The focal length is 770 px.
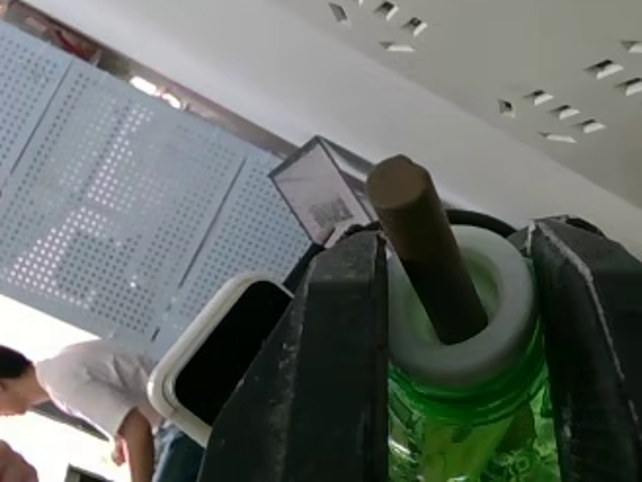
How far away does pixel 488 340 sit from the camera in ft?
0.29

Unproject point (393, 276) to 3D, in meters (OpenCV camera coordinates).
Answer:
(0.009, 0.004, 0.096)

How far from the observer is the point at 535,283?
0.314ft

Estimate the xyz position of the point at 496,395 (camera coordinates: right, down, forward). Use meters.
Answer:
(0.022, 0.019, 0.093)

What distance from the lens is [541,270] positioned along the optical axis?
0.319 ft

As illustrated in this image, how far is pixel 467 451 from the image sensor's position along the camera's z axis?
0.319ft

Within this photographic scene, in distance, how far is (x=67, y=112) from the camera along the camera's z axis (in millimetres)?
1323

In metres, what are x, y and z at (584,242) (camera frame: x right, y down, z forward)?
(0.032, 0.000, 0.090)

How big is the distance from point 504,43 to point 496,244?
0.158ft

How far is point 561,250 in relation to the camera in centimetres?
8.9

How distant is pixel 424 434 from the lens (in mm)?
98

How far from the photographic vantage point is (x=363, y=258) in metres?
0.08

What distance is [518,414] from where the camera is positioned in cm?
9.4
